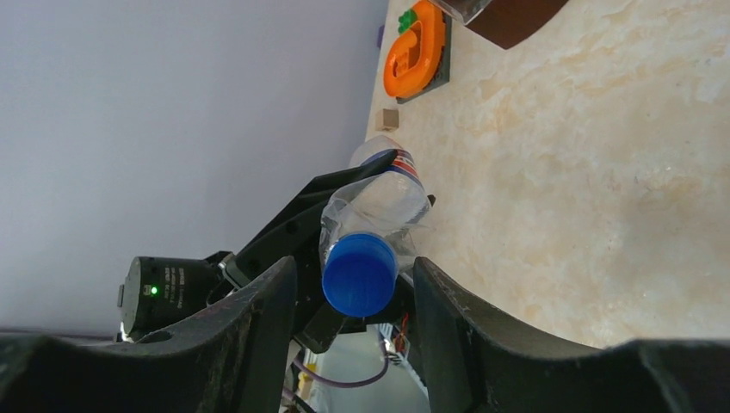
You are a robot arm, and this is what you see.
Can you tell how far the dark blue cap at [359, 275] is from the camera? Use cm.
14.8 centimeters
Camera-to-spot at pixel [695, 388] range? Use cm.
3.2 centimeters
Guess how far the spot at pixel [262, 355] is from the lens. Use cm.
9.4 centimeters
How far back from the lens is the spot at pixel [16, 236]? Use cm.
61.6 centimeters
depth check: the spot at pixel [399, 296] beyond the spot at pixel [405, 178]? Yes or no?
yes
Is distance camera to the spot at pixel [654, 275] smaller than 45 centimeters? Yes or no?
yes
